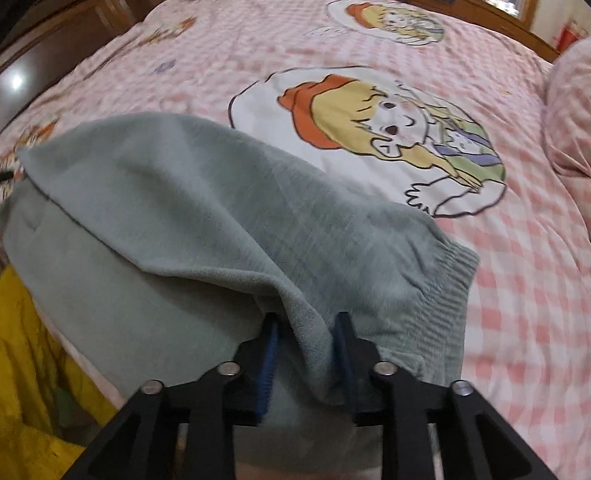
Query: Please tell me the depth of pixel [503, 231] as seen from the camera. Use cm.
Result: 17 cm
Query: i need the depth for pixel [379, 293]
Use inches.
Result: 5 in
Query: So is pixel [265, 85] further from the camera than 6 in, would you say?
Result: yes
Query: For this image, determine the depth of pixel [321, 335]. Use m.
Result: 0.11 m
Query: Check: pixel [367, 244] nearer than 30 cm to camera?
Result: yes
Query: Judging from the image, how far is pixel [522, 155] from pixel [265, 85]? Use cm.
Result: 36 cm
